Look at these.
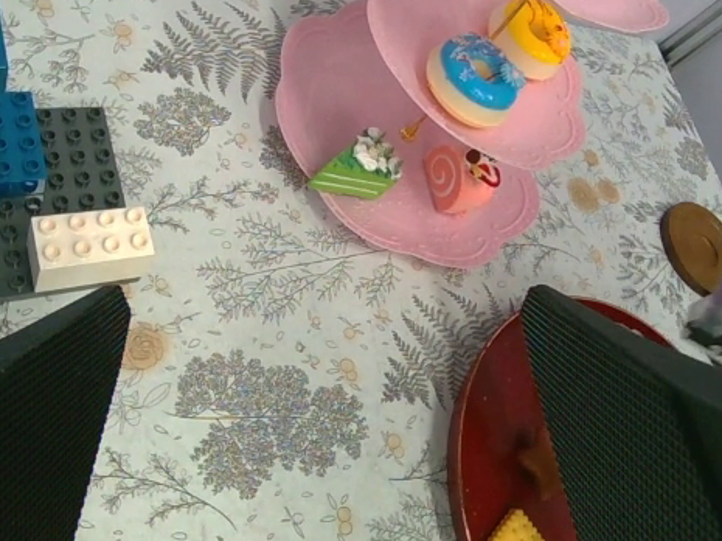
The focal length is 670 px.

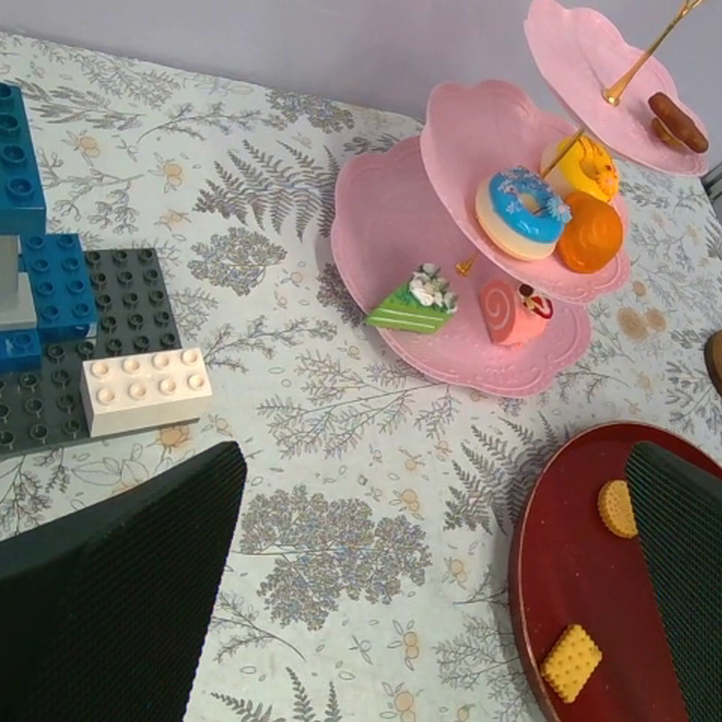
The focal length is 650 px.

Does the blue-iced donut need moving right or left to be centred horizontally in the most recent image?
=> left
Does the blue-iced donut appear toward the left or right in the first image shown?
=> right
